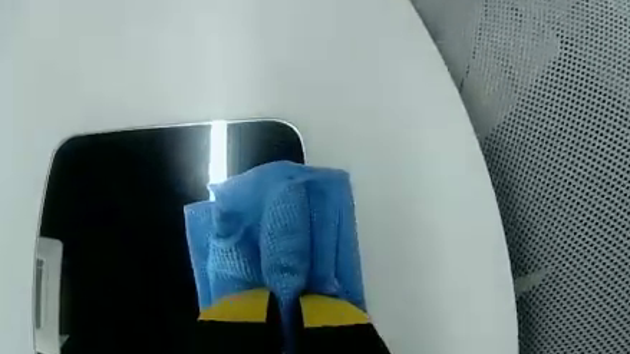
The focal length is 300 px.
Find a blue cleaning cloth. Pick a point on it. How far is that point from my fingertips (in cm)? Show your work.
Where the fingertips would meet: at (269, 285), depth ≈ 12.4 cm
Blue cleaning cloth: at (274, 231), depth ≈ 11.5 cm
Forward = object depth - fingertip depth = 11.5 - 12.4 = -0.9 cm
Right of the fingertips ≈ 0.2 cm
Down from the fingertips ≈ -2.6 cm
Total distance = sqrt(forward^2 + right^2 + down^2) = sqrt((-0.9)^2 + 0.2^2 + (-2.6)^2) = 2.8 cm
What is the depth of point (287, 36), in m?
0.203
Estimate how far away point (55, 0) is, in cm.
25.4
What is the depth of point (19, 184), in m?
0.159
